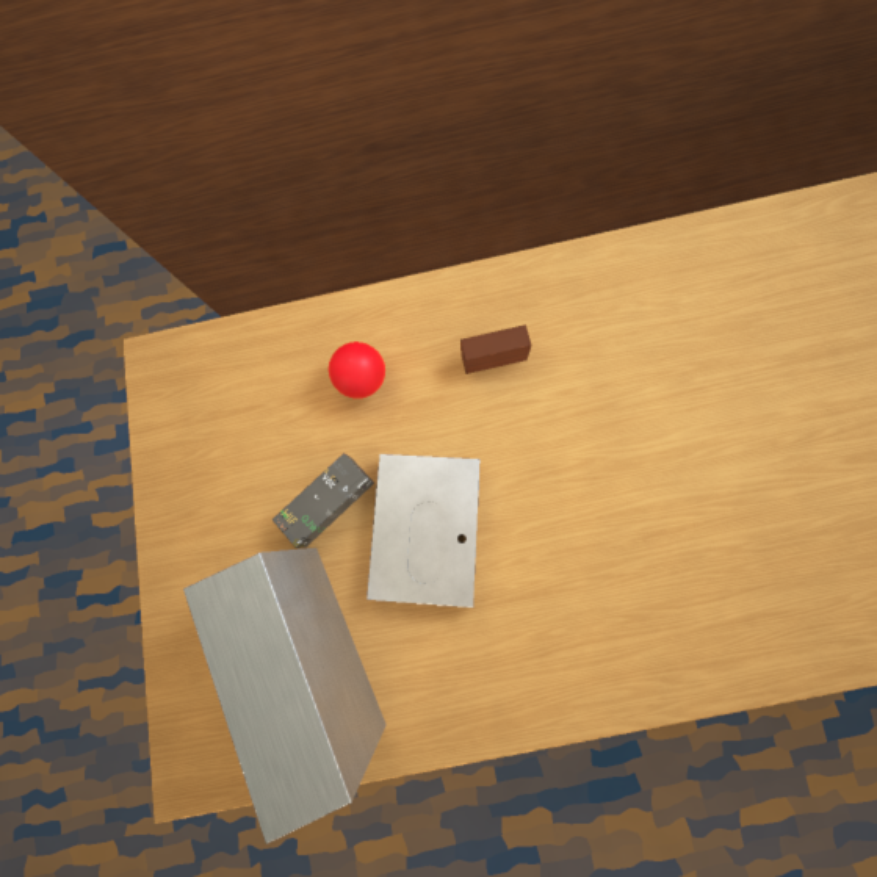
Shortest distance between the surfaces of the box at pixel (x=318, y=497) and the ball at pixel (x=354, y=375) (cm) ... 7 centimetres
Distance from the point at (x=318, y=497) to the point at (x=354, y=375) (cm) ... 14 centimetres
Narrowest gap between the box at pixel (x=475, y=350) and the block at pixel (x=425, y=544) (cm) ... 11 centimetres
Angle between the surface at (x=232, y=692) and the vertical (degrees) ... 90 deg
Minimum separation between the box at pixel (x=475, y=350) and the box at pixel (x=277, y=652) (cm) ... 27 centimetres
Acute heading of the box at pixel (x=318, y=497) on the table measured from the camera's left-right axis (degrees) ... 43 deg
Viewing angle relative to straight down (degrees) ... 12 deg
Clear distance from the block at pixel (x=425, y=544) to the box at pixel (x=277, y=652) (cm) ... 4 centimetres
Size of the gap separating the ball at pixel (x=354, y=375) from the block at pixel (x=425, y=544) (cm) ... 7 centimetres
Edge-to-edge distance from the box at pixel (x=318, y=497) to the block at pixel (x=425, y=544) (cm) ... 1 centimetre
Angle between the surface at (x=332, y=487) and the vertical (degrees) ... 90 deg
